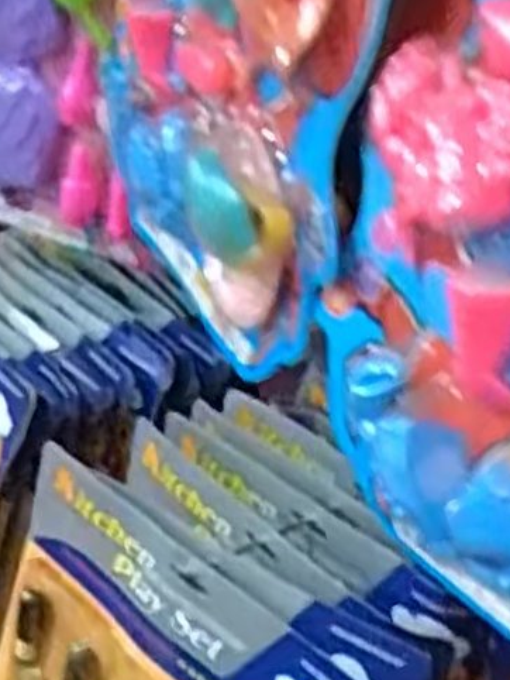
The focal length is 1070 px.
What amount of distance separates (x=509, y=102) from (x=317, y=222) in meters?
0.106

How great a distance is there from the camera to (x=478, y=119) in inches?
13.54

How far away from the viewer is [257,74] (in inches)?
18.19

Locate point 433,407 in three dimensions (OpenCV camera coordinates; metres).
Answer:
(0.064, 0.024, 0.384)

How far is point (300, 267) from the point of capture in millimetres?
437

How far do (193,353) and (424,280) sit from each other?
0.509 metres

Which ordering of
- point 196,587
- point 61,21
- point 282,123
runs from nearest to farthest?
point 282,123, point 196,587, point 61,21

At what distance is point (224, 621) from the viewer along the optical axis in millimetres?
633

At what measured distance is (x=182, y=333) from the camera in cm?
89.9

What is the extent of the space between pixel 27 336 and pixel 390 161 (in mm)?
555

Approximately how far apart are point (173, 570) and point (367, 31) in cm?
37.7

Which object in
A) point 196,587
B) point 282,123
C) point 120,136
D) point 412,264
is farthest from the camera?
point 196,587

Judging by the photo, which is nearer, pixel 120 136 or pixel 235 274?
pixel 235 274

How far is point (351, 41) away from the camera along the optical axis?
15.37 inches

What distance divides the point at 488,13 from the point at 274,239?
4.87 inches

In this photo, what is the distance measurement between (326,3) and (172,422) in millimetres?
434

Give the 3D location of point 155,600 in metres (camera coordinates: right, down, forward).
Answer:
(-0.062, 0.162, 0.660)

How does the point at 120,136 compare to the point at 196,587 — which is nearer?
the point at 120,136

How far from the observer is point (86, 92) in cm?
77.3

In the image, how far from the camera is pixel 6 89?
2.731 feet

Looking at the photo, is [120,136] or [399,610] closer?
[120,136]

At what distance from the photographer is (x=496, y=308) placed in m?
0.345

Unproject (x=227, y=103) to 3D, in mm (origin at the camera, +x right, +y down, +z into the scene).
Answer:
(-13, -106, 496)
